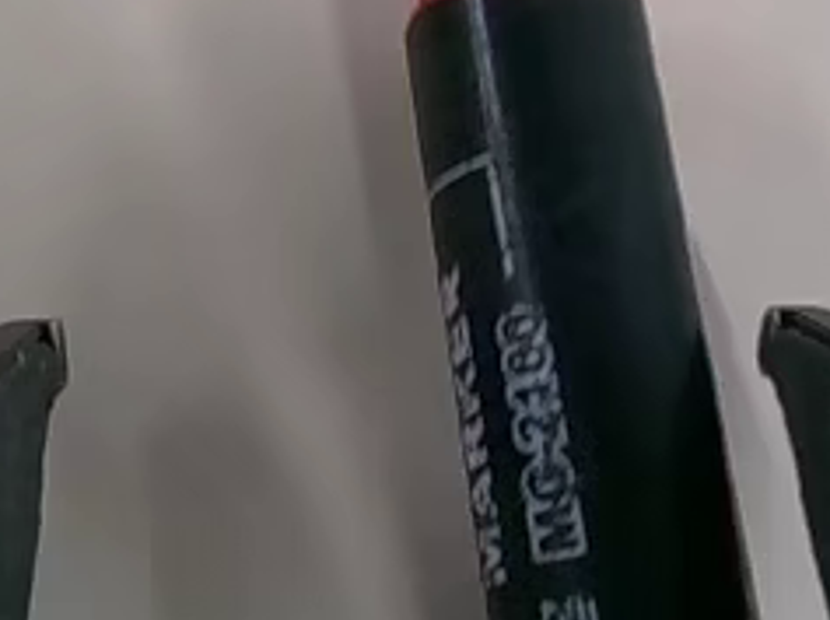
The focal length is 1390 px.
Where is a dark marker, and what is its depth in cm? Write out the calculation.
Position in the image: (604, 558)
Edge pixels: (474, 541), (728, 494)
Size in the image = sqrt((728 - 474)^2 + (541 - 494)^2) = 258 px
True size ≈ 1.8 cm
Distance = focal length * true size / size in the image = 1390 * 1.8 / 258 = 9.7 cm
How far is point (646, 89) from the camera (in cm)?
10.2
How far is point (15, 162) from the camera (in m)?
0.11
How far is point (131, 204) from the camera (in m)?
0.11
